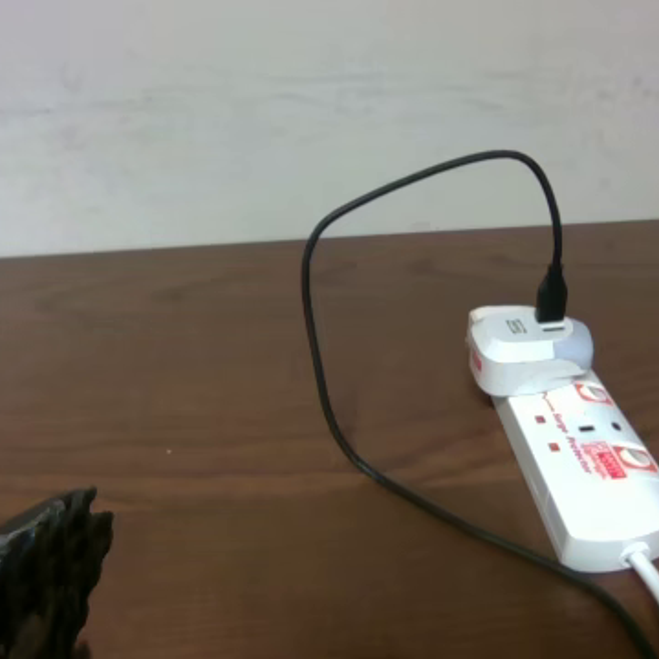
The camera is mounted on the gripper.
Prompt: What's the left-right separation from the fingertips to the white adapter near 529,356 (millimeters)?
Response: 83mm to the right.

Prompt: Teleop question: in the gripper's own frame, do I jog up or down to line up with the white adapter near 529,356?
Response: Move the gripper down.

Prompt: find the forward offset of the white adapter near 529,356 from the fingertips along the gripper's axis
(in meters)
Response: 0.228m from the fingertips.

